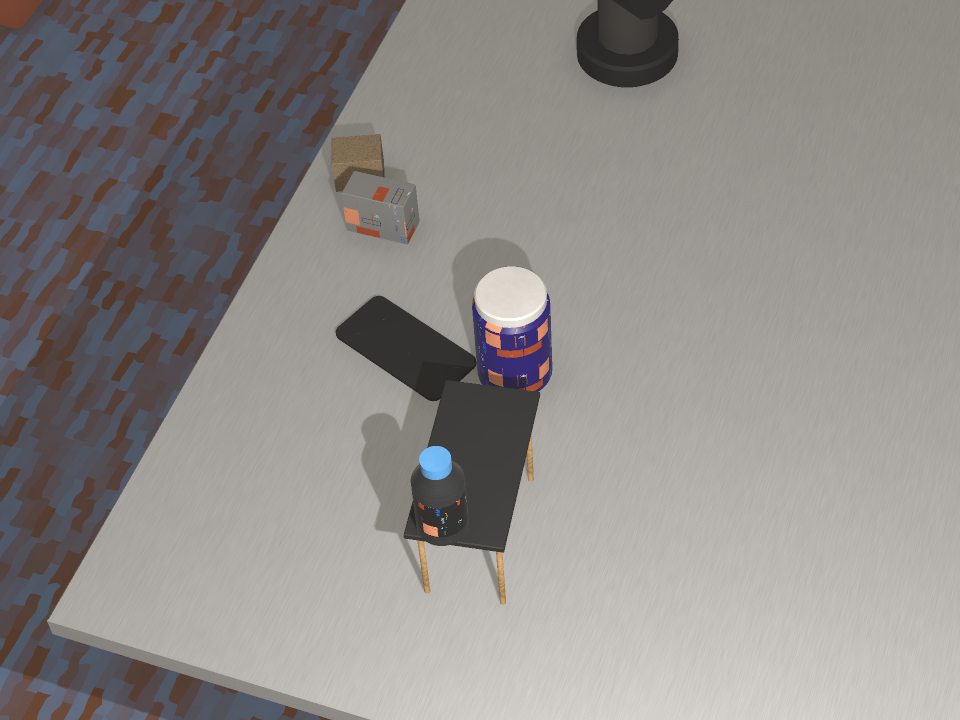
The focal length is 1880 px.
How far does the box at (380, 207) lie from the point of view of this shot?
2.21 meters.
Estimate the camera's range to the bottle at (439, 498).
1.76 meters.
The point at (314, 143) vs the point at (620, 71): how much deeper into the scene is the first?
0.95 meters.
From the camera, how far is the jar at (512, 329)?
2.00 meters.
